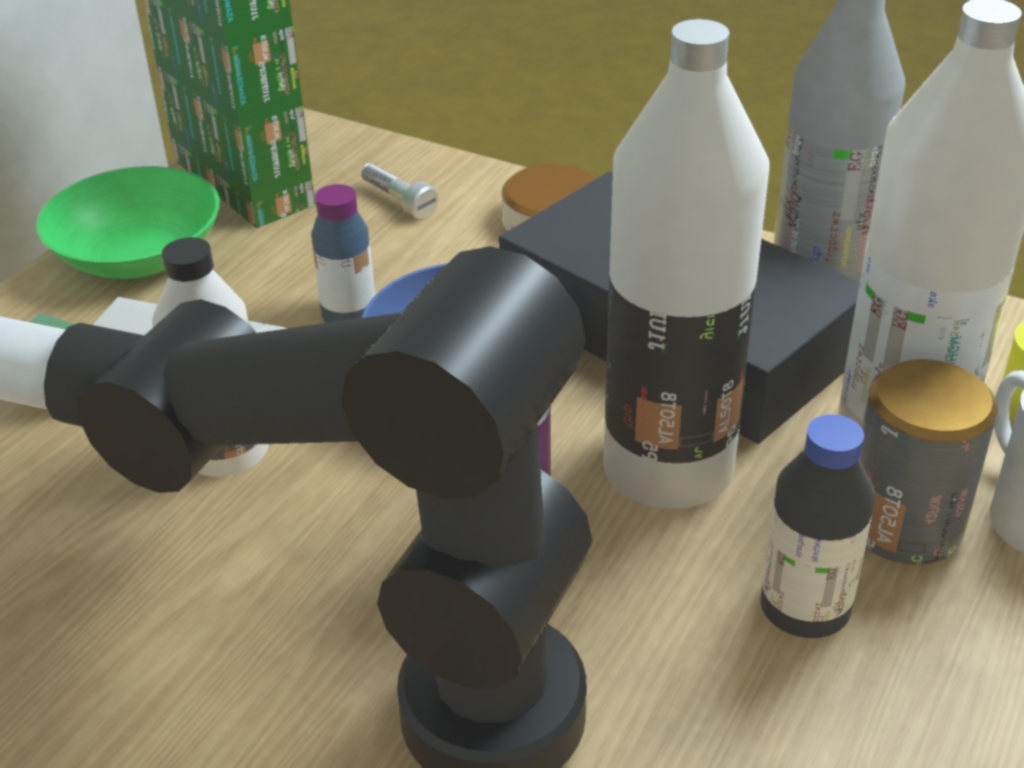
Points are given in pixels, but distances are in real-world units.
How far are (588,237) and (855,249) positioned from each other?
19.6 centimetres

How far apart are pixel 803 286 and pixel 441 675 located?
0.431 meters

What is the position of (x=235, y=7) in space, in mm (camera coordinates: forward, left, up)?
(1046, 210, 286)

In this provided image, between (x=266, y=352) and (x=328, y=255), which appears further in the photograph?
(x=328, y=255)

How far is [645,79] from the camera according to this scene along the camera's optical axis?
3182 mm

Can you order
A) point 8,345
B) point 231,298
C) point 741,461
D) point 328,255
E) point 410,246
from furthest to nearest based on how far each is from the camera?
point 410,246 → point 328,255 → point 741,461 → point 231,298 → point 8,345

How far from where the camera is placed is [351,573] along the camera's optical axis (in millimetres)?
856

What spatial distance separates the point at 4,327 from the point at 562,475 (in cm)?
36.3

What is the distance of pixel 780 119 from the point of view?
3.024 meters

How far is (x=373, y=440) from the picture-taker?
0.606m

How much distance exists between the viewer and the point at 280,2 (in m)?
1.069

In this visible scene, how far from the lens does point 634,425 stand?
0.863 m

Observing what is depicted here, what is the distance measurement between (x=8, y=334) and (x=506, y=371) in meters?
0.372

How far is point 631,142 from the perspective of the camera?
2.518 ft

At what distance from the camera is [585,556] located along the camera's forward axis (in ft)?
2.338

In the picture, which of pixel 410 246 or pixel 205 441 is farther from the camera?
pixel 410 246

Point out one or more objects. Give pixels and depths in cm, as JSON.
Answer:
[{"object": "bolt", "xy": [411, 197], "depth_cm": 115.2}]

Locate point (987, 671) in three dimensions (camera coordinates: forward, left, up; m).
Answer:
(0.789, -0.272, -0.165)
